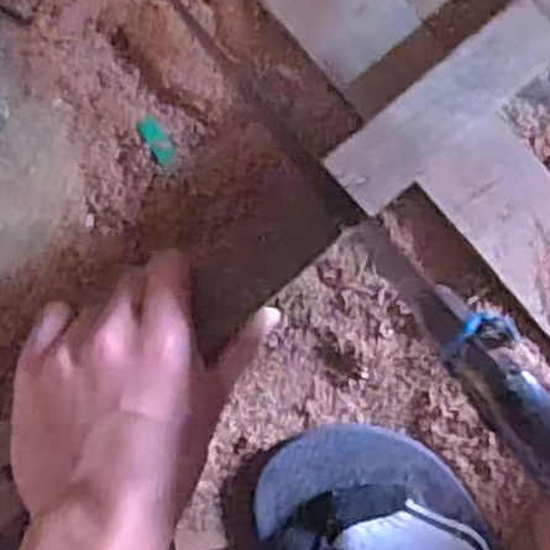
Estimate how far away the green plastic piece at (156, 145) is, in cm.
49.0
